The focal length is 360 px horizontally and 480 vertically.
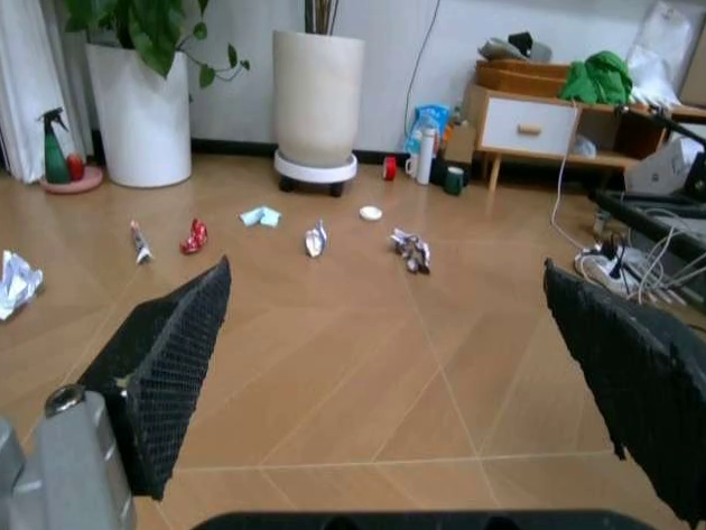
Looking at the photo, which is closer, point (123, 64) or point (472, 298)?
point (472, 298)

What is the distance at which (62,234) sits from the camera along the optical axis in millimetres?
1165

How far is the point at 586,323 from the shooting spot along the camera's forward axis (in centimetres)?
10.2

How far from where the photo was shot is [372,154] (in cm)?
213.1

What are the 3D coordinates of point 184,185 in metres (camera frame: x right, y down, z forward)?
(-0.762, -0.269, 1.600)

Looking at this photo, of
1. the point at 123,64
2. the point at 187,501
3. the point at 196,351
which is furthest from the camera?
the point at 123,64

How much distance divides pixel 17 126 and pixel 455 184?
189.4 cm

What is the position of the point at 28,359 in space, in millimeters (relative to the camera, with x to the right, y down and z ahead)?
(-700, 152, 750)

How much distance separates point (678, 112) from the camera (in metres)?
1.947

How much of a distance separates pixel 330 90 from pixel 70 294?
1.048 m

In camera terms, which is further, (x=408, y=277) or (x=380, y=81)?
(x=380, y=81)

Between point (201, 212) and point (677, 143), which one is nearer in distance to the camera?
point (201, 212)

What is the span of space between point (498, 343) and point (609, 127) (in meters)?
1.860

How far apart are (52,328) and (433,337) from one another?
3.068ft

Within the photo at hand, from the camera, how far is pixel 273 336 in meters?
0.891

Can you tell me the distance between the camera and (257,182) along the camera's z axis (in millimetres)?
1727

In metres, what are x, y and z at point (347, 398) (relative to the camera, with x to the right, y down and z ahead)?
(-0.012, 0.213, 0.766)

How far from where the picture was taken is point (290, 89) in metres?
1.500

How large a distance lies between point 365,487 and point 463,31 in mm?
1936

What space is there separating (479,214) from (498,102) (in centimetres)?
48.1

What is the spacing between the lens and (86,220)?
125.5 cm

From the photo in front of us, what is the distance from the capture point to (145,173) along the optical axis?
1.509m

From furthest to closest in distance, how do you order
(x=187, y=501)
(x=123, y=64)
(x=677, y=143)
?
(x=677, y=143) → (x=123, y=64) → (x=187, y=501)
